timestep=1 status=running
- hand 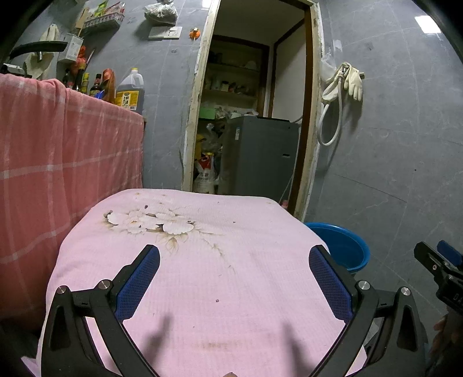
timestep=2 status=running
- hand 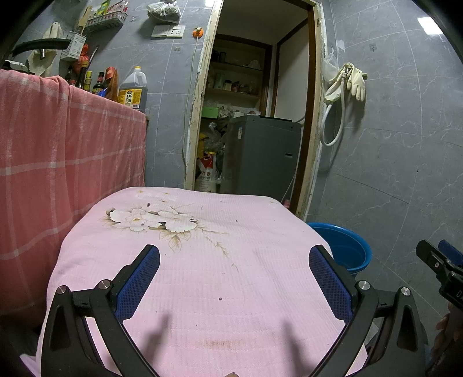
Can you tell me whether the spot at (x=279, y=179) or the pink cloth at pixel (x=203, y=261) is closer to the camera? the pink cloth at pixel (x=203, y=261)
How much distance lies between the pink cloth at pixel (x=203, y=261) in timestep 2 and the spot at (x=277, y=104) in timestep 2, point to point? 202.8 cm
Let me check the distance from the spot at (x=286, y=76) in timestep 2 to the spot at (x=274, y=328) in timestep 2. 205.6 cm
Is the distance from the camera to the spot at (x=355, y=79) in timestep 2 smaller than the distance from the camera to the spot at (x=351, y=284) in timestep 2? no
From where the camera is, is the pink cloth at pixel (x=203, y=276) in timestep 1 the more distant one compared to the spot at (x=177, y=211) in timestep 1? no
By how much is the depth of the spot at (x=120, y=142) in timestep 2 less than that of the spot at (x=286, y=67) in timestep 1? 103.5 cm
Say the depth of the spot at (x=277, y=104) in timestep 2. 180.1 cm
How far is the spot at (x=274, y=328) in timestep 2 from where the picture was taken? 12.7 cm
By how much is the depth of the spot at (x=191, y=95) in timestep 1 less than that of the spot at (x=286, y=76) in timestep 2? 77.8 cm
